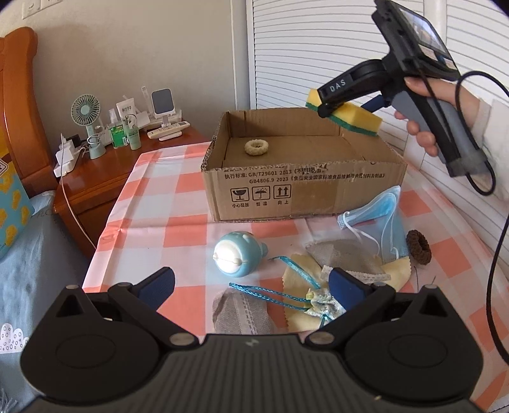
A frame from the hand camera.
<question>If I tell you to grab whichever is farther left in the image, which do you take, the blue-and-white round toy or the blue face mask?</question>
<answer>The blue-and-white round toy.</answer>
<question>To move the view from the blue-and-white round toy over to the blue face mask, should the frame pan right or left?</question>
<answer>Right.</answer>
